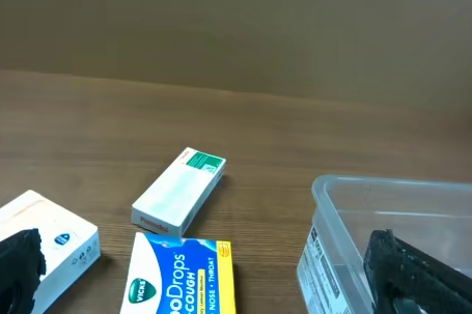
The white box at <167, 205> lies ahead of the gripper tips, along the gripper axis, by 176 mm.
Lining my fingers up with the white box at <167, 205> takes a sideways move of 35 mm to the left.
